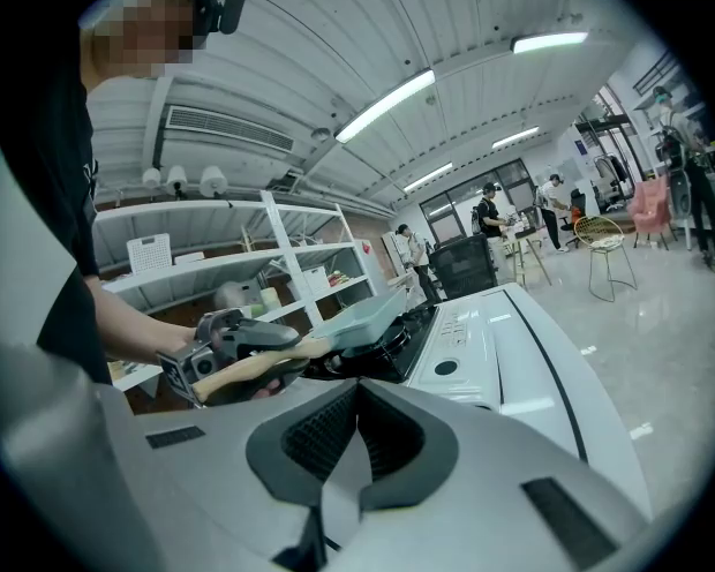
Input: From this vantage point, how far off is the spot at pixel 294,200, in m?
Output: 2.282m.
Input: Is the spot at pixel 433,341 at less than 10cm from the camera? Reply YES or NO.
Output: NO.
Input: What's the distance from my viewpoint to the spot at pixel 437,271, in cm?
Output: 145.3cm.
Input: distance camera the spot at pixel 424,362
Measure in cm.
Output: 18.1cm.
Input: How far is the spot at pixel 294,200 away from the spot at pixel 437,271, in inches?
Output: 83.5in.
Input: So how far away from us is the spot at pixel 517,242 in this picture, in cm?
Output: 184.4cm.
